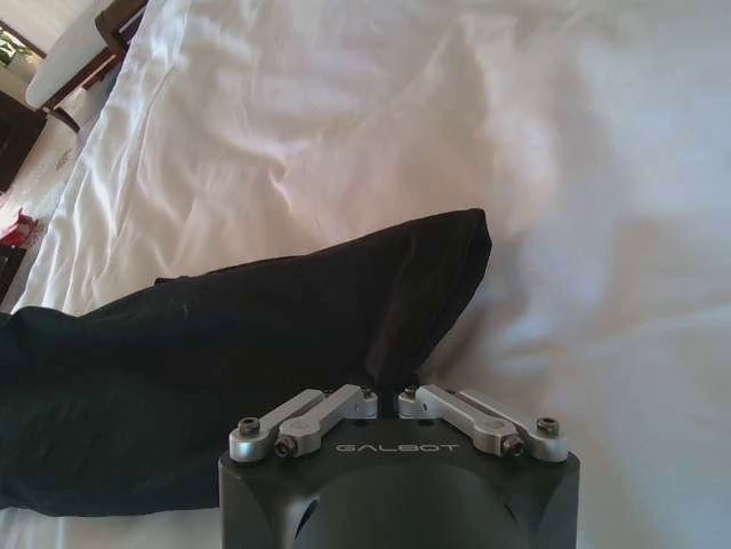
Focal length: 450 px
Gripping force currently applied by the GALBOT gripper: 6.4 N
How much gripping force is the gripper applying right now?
The gripper is applying 6.4 N of force.
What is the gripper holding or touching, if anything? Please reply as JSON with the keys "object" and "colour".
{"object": "fabric", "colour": "black"}
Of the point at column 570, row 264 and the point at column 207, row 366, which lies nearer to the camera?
The point at column 570, row 264.
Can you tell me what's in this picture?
A gripper marked GALBOT is at a piece of black fabric lying on a rumpled white bed covering, with a wooden-framed seat and part of the floor visible in the top left corner.
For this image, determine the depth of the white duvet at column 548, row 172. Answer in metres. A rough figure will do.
Around 0.23 meters.
